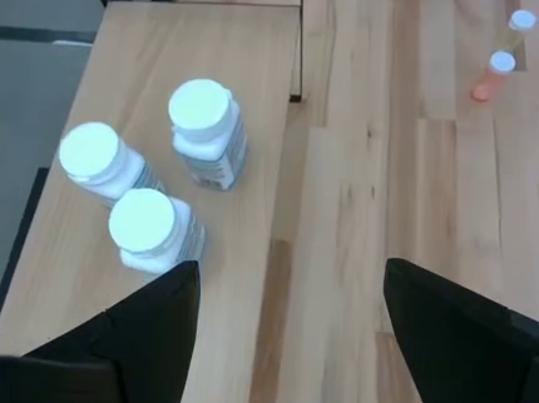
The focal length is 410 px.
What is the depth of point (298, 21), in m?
0.385
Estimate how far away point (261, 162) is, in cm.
33.5
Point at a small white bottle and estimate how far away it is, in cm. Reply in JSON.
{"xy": [157, 230], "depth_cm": 23.1}
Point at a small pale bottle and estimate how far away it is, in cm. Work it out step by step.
Position in the image: (499, 68)
Edges: (476, 101), (508, 53)
Apparent span = sqrt((508 - 476)**2 + (101 - 53)**2) = 58 px
True span ~ 6.5 cm
Distance from the camera = focal length * true span / apparent span = 410 * 6.5 / 58 = 45.9 cm
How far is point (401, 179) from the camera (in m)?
0.477
